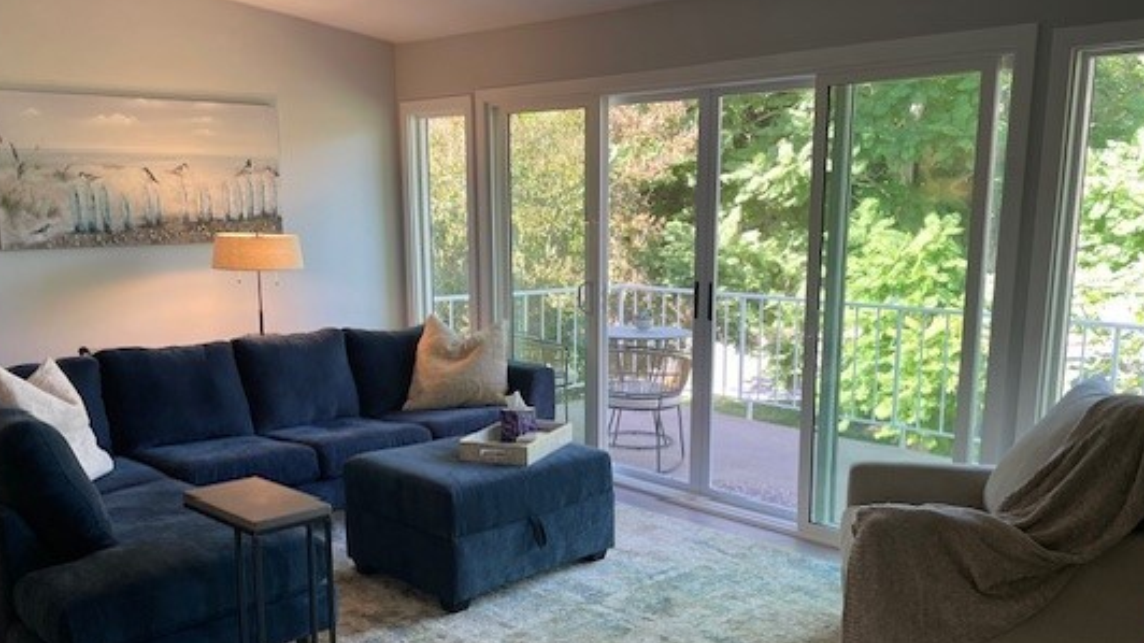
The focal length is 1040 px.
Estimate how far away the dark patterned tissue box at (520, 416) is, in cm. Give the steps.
Endpoints: (517, 390), (517, 441)
Physical size: about 19.8 cm
Size in the image = 441 - 390 = 51 px
Depth = focal length * physical size / size in the image = 1040 * 19.8 / 51 = 403.8 cm
